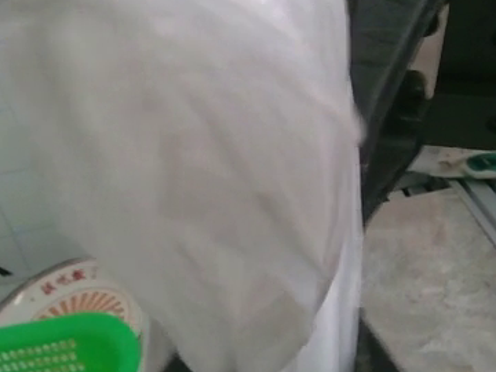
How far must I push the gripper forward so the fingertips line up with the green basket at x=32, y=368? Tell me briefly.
9.9 inches ahead.
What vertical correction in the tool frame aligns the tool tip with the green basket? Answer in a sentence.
The green basket is 12.1 inches down.
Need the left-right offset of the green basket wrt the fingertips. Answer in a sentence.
It's 8.2 inches to the left.
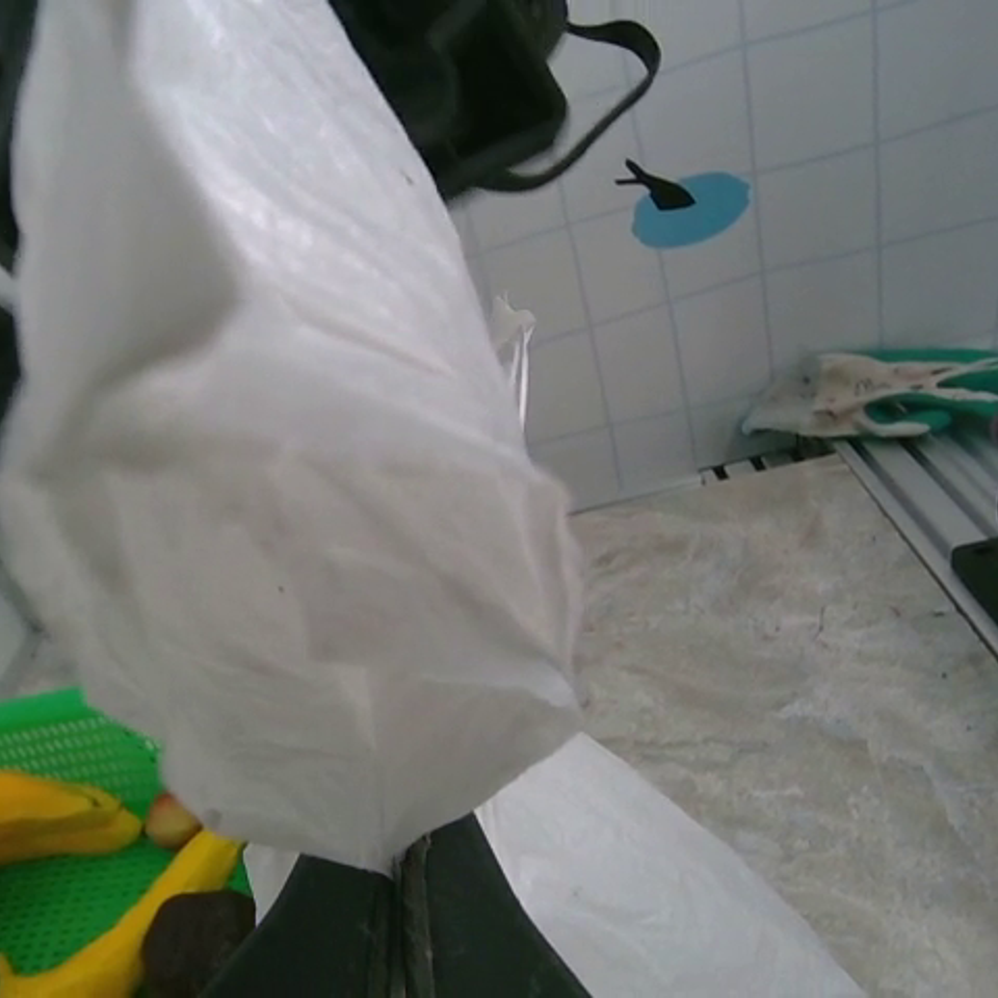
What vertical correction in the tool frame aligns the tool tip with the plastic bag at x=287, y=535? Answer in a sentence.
The plastic bag at x=287, y=535 is 1.5 inches up.
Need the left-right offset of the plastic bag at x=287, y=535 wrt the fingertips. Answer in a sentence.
It's 0.4 inches to the left.
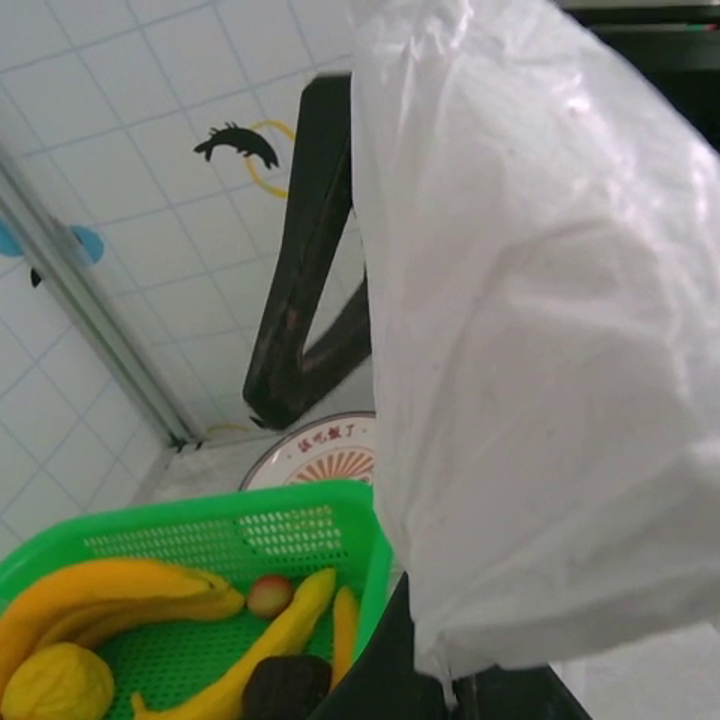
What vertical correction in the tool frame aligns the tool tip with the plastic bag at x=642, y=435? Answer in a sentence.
The plastic bag at x=642, y=435 is 1.5 inches up.
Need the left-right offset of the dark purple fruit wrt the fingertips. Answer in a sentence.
It's 4.2 inches to the left.
